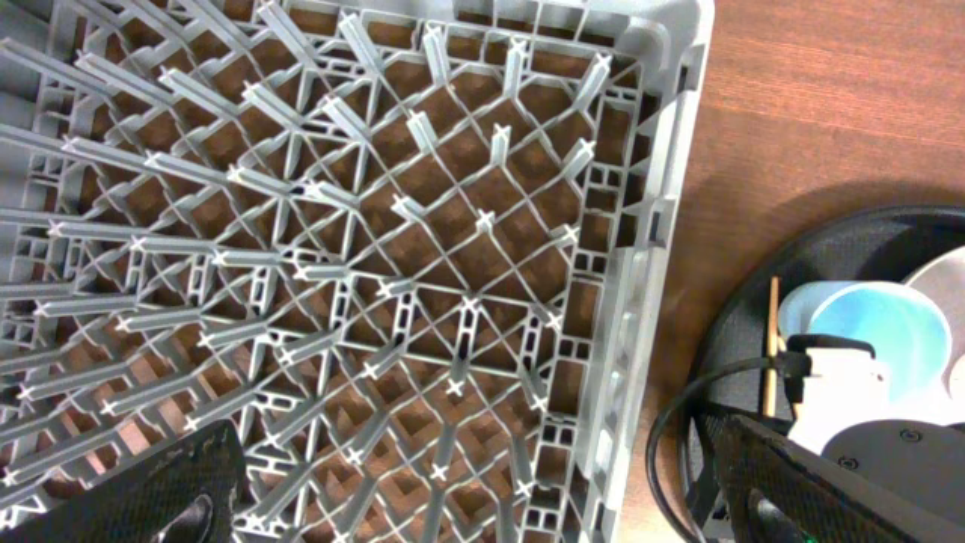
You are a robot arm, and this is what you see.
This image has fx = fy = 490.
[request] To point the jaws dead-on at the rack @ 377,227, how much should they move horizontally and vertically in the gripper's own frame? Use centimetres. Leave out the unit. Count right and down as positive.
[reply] -8.6, +6.7
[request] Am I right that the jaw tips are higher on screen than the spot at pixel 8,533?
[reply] Yep
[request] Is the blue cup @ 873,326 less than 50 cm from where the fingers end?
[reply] Yep
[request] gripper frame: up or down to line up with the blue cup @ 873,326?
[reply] down
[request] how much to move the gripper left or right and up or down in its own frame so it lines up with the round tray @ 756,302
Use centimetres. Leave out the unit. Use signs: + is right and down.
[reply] +21.4, +11.8
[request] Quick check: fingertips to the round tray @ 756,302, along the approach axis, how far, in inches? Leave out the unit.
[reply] 10.4
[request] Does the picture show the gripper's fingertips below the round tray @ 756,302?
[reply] Yep
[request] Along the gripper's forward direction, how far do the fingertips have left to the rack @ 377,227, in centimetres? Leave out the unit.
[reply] 29.7
